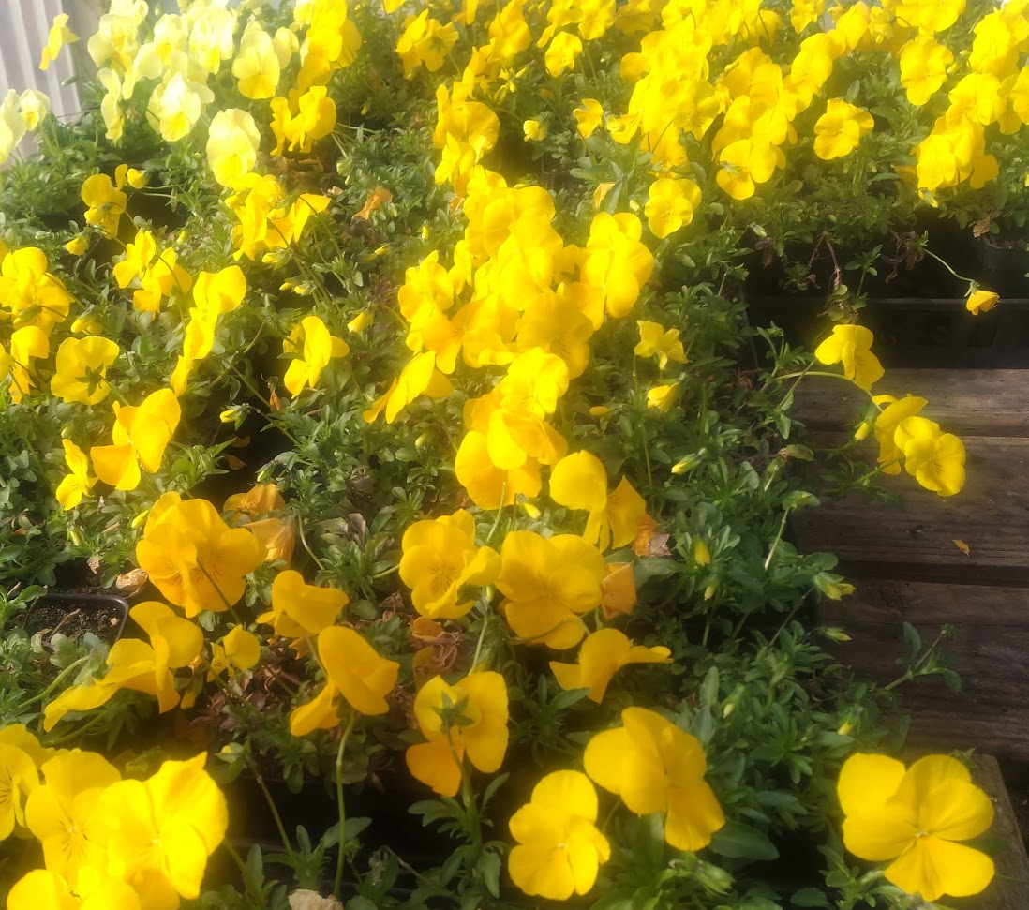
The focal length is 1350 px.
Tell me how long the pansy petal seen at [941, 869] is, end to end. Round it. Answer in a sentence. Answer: The estimate for the length of the pansy petal seen at [941, 869] is 4 cm.
